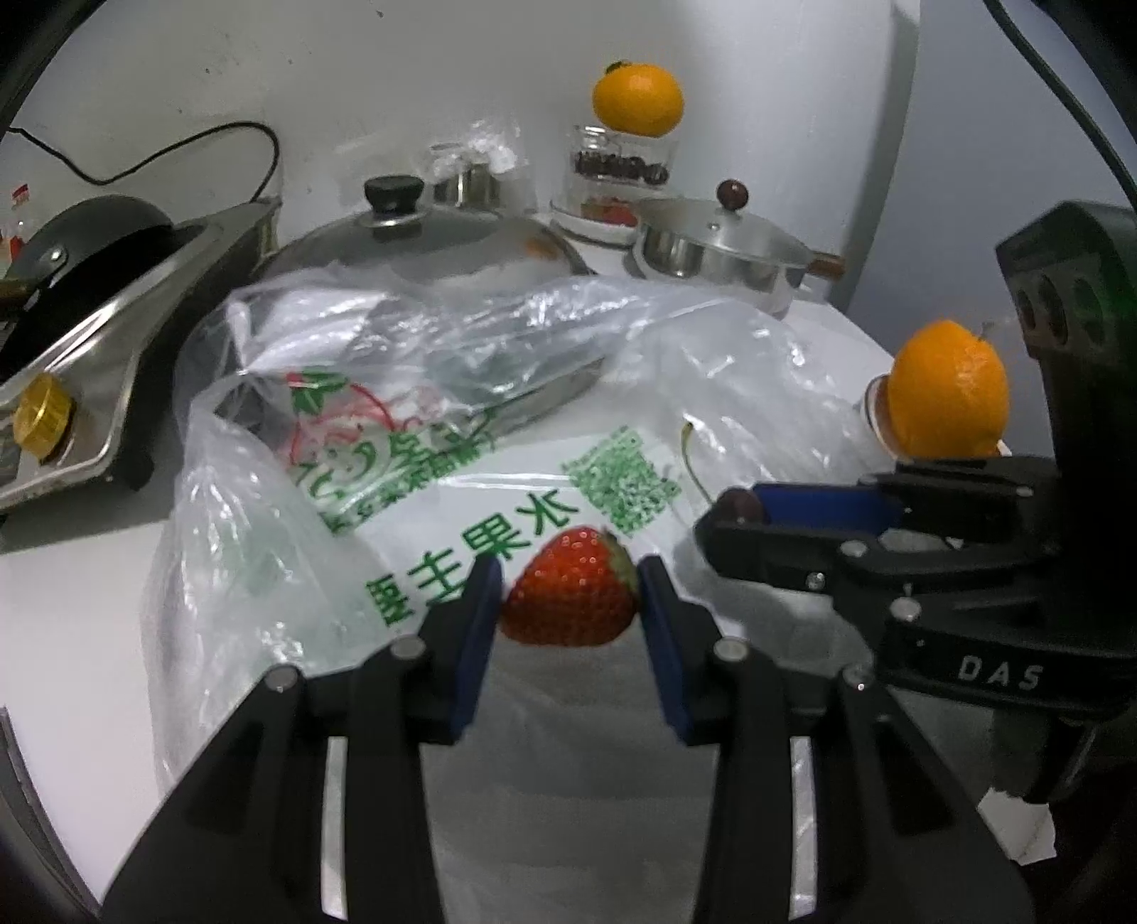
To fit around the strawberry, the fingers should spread 0.032 m.
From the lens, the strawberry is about 0.101 m away.
